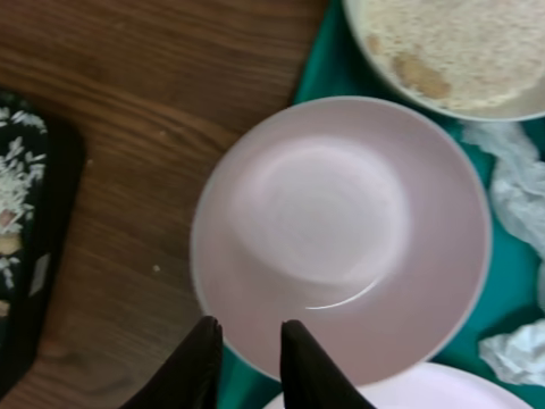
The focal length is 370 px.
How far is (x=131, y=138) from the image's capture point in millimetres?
208

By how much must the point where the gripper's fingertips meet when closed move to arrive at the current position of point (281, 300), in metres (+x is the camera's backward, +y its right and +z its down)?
(-0.095, 0.011, 0.015)

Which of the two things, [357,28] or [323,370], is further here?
[357,28]

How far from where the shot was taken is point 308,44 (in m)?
0.20

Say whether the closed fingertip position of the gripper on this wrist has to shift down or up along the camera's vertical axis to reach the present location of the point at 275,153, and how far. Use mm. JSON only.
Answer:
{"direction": "up", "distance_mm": 59}

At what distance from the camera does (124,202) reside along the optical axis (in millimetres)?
211

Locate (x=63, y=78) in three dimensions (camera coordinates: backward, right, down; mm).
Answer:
(-208, -123, -74)

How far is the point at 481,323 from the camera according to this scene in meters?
0.20

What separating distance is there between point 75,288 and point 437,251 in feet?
0.68

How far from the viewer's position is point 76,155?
0.20m

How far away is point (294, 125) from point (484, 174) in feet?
0.33

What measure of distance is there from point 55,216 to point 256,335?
0.13 meters

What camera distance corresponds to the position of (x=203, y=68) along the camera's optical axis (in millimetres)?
202

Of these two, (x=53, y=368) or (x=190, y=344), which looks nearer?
(x=190, y=344)

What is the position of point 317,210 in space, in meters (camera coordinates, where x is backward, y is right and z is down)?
(-0.192, 0.023, 0.003)

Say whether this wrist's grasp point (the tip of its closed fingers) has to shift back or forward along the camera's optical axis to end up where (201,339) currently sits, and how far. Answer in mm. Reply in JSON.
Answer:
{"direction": "back", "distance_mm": 17}

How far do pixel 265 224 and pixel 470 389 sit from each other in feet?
0.43

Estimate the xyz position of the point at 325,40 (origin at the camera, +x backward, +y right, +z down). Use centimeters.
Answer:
(-18.4, 2.6, -8.1)

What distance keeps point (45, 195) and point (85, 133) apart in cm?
4.8

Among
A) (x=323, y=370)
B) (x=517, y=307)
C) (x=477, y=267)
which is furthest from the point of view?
(x=517, y=307)

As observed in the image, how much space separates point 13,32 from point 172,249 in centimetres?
15.9

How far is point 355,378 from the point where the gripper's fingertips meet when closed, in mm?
91

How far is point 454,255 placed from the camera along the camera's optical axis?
17.9 cm

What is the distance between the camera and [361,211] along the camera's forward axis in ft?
0.63

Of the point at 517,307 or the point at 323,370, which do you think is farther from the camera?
the point at 517,307

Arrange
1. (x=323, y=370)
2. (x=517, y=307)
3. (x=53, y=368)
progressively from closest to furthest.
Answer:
(x=323, y=370)
(x=517, y=307)
(x=53, y=368)

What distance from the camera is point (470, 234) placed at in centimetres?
17.3
